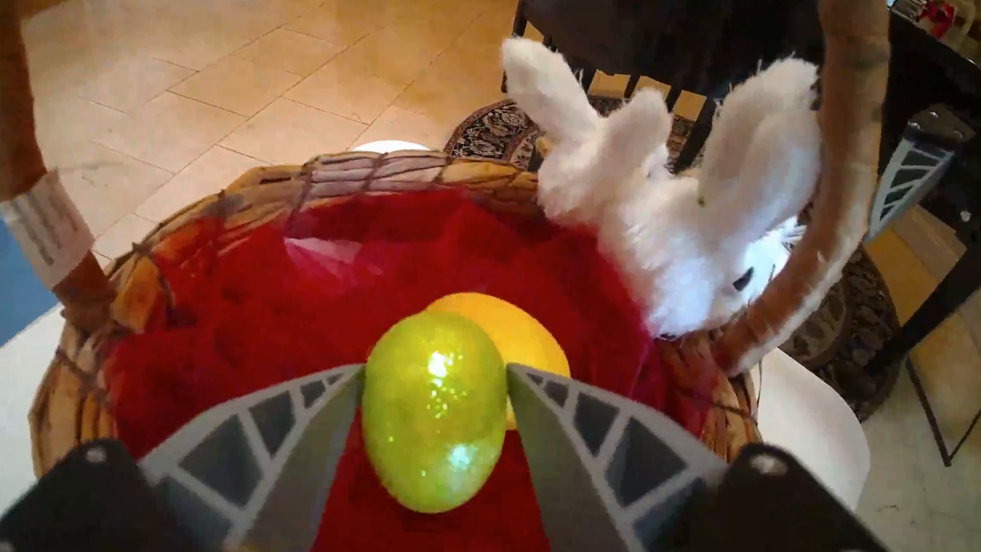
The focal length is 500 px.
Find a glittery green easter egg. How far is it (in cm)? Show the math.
Position in the image: (434, 407)
Endpoints: (435, 308), (435, 513)
Span in pixels = 513 − 308 = 205 px
Physical span ≈ 4.8 cm
Distance = focal length × physical span ÷ span in pixels = 500 × 4.8 ÷ 205 = 11.7 cm
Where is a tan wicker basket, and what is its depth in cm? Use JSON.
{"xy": [76, 407], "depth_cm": 12.7}
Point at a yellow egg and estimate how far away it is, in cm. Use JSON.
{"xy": [525, 329], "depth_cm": 15.3}
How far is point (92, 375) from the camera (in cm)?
13.5
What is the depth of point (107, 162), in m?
1.542
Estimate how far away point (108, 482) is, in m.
0.066
